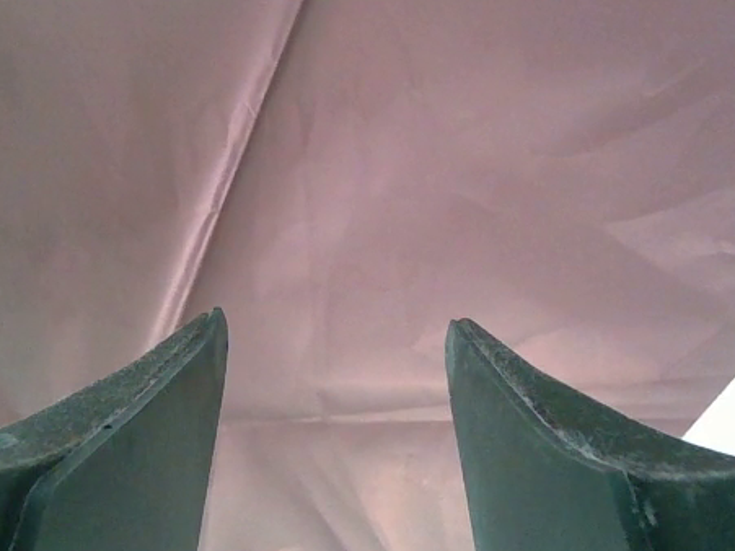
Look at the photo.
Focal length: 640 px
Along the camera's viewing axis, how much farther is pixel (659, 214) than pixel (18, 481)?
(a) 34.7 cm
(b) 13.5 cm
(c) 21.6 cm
(c) 21.6 cm
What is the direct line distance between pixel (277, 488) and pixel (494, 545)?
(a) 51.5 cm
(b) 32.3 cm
(b) 32.3 cm
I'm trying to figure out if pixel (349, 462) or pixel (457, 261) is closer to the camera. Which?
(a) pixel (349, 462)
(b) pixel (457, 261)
(b) pixel (457, 261)
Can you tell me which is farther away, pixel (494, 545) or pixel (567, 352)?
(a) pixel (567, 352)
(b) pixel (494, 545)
(a) pixel (567, 352)
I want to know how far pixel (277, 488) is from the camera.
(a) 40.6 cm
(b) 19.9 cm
(a) 40.6 cm
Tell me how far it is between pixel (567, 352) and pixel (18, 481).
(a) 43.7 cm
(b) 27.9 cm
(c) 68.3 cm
(b) 27.9 cm
